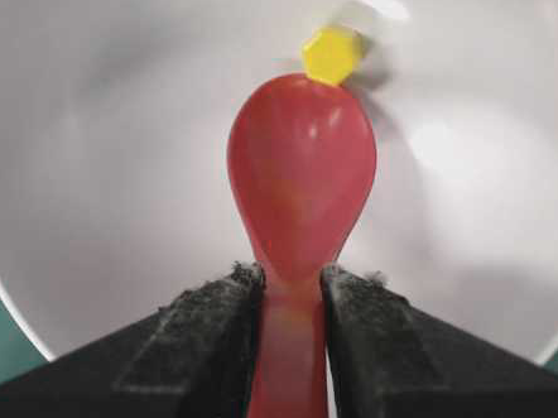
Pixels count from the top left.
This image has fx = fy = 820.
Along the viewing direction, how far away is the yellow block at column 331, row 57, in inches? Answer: about 8.6 inches
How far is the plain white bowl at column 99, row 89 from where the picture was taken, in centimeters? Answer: about 22.3 centimeters
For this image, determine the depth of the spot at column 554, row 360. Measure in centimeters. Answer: about 24.2 centimeters
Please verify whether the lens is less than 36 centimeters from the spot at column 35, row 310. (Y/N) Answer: Y
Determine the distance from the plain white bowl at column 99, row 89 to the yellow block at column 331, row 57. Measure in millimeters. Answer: about 62 millimeters
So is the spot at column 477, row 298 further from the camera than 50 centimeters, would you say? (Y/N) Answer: N
